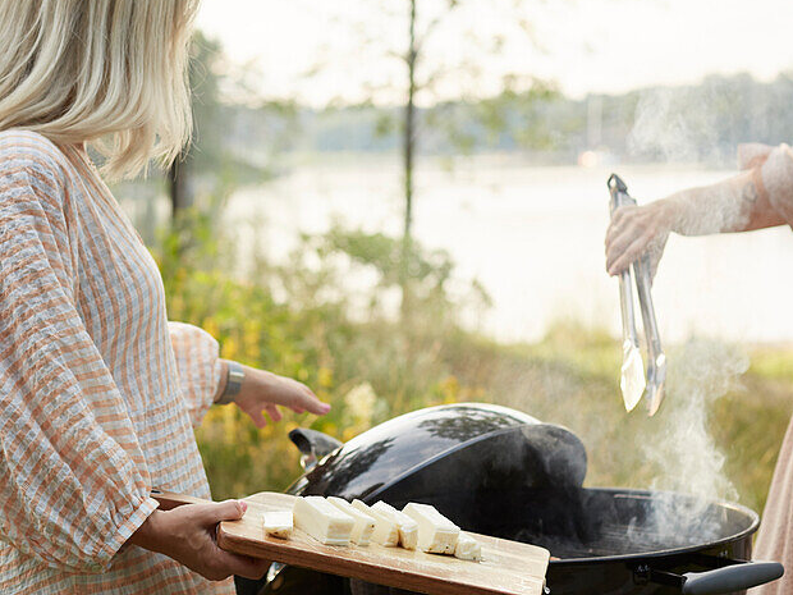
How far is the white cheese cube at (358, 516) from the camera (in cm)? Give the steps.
Edges: (338, 497), (366, 546)
True size: about 7.7 cm
Size in the image = sqrt((366 - 338)^2 + (546 - 497)^2) = 56 px
Focal length: about 1080 px
Distance from the camera = focal length * true size / size in the image = 1080 * 7.7 / 56 = 148.5 cm
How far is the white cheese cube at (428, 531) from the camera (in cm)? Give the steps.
Edges: (406, 504), (454, 554)
True size: about 9.4 cm
Size in the image = sqrt((454 - 406)^2 + (554 - 504)^2) = 69 px
Distance from the camera = focal length * true size / size in the image = 1080 * 9.4 / 69 = 147.1 cm
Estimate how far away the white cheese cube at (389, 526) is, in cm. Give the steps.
Edges: (371, 534), (417, 534)
True size: about 6.4 cm
Size in the image = 417 - 371 = 46 px
Distance from the camera = focal length * true size / size in the image = 1080 * 6.4 / 46 = 150.3 cm
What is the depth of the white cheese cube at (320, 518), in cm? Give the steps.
Edges: (293, 505), (351, 538)
True size: about 9.0 cm
Size in the image = sqrt((351 - 293)^2 + (538 - 505)^2) = 67 px
Distance from the camera = focal length * true size / size in the image = 1080 * 9.0 / 67 = 145.1 cm
